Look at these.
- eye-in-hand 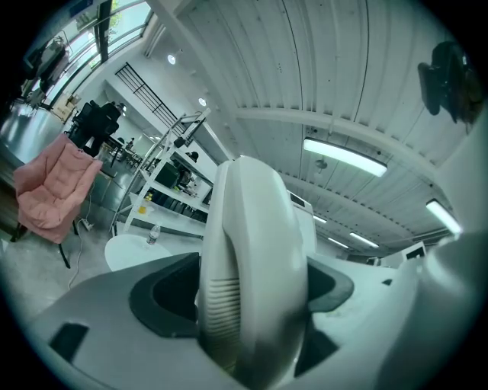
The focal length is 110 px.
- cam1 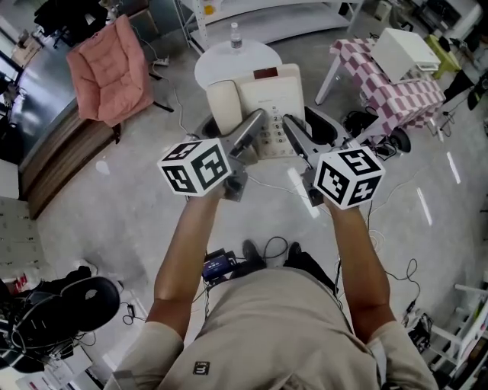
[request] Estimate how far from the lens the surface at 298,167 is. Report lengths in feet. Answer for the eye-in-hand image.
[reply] 8.6 feet
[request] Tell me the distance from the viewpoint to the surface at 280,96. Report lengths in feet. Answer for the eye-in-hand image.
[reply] 4.3 feet
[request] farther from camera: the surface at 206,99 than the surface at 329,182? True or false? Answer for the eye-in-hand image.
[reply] True
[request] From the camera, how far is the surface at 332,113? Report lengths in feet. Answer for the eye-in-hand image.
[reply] 3.6 feet
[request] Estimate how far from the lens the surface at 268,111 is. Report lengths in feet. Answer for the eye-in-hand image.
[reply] 5.2 feet
